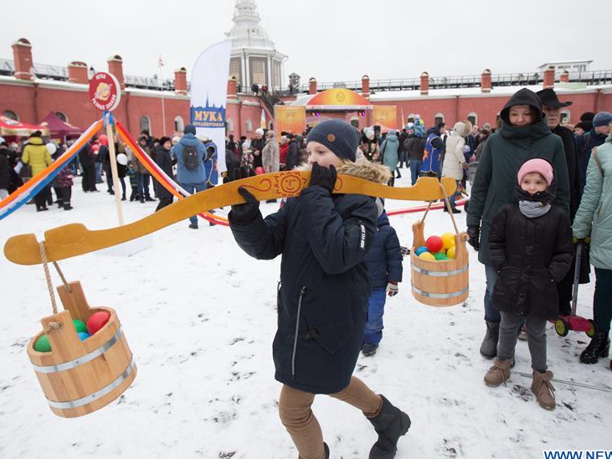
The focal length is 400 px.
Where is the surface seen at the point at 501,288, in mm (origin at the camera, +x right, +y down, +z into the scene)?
(1400, 424, 2868)

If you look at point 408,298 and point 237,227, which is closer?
point 237,227

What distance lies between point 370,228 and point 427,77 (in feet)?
141

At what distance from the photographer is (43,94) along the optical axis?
24451 millimetres

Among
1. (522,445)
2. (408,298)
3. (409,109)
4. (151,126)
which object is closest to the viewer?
(522,445)

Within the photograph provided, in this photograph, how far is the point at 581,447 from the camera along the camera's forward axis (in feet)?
8.00

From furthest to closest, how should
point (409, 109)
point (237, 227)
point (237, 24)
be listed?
point (237, 24)
point (409, 109)
point (237, 227)

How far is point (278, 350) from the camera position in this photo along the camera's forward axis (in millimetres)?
1890

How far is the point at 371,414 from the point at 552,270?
160 cm

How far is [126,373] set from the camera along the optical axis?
75.1 inches

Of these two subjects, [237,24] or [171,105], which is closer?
[171,105]

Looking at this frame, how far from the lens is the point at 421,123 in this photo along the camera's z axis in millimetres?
13709

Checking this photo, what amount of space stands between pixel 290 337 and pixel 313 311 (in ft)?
0.60

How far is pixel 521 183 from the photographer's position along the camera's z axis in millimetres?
2772

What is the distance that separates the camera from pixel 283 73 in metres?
48.1

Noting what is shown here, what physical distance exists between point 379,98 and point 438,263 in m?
40.4

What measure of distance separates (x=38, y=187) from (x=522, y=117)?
517 cm

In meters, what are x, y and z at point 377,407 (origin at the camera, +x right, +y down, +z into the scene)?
(0.40, 1.00, 2.22)

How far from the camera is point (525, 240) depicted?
2.77 meters

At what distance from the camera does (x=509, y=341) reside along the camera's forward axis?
3.01m

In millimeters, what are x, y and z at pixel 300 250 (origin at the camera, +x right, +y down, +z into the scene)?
(-28, 95, 1838)

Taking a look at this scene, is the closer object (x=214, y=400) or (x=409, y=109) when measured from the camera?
(x=214, y=400)

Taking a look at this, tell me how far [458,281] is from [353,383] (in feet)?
3.90
